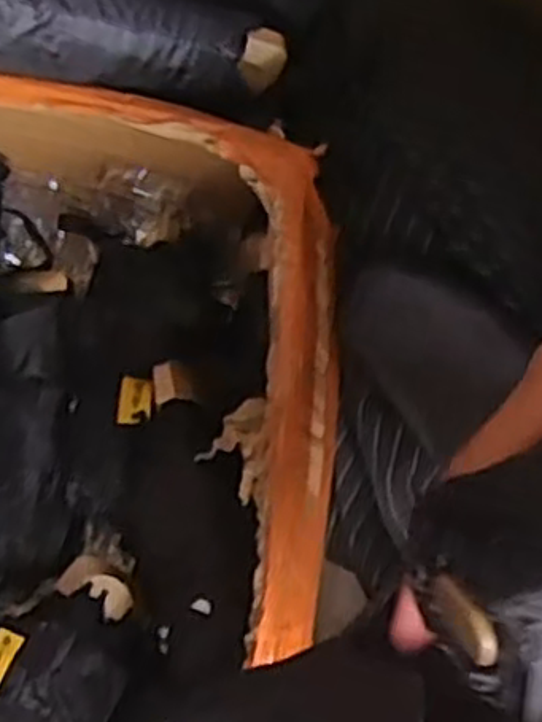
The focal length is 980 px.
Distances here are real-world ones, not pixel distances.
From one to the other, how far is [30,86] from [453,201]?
212 millimetres

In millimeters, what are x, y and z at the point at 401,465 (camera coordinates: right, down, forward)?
(64, 50, 478)

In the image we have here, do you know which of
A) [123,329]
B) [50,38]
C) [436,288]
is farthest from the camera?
[123,329]

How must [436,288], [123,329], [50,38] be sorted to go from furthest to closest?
[123,329] > [436,288] > [50,38]

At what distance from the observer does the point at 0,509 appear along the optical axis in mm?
547

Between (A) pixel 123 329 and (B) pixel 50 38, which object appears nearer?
(B) pixel 50 38

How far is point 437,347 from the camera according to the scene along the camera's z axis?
0.479m

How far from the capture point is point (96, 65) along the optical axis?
44.1 centimetres

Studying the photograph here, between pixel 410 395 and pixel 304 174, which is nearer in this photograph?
pixel 304 174

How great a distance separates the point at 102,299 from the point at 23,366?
5.7 cm

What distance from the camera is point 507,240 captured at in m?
0.492

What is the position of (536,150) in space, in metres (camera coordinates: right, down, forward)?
(0.140, -0.111, 0.502)

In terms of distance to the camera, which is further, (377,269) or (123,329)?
(123,329)

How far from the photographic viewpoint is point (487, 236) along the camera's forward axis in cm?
49.1

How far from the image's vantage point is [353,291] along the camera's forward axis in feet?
1.601

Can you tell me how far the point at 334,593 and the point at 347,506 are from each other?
0.049 m

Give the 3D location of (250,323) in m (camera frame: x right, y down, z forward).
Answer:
(-0.011, -0.022, 0.554)

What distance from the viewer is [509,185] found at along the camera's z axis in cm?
50.0

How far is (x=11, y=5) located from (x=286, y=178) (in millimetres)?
135

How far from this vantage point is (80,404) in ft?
1.790

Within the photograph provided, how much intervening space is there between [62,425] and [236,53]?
0.221 metres

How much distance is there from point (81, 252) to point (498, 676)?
1.507ft

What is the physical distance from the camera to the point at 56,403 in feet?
1.834
